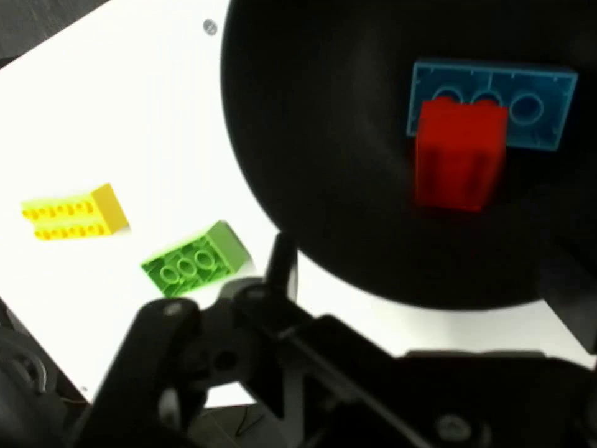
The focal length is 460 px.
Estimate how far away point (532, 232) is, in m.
0.205
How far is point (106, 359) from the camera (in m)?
0.406
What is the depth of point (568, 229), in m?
0.192
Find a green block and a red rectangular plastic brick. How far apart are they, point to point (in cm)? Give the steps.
Green block: pixel (205, 259), depth: about 28.9 cm
Red rectangular plastic brick: pixel (459, 145), depth: about 17.3 cm
Offset in the image plane: about 13.9 cm
Depth offset = 28.9 - 17.3 = 11.6 cm
Total distance = sqrt(offset in the image plane^2 + depth offset^2) = sqrt(13.9^2 + 11.6^2) = 18.1 cm
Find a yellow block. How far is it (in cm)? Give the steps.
Position in the image: (84, 215)
Edges: (34, 225), (120, 206)
Span in pixels = sqrt((120 - 34)^2 + (225 - 206)^2) = 88 px
Real span: about 6.2 cm
Distance = focal length * real span / span in pixels = 460 * 6.2 / 88 = 32.4 cm
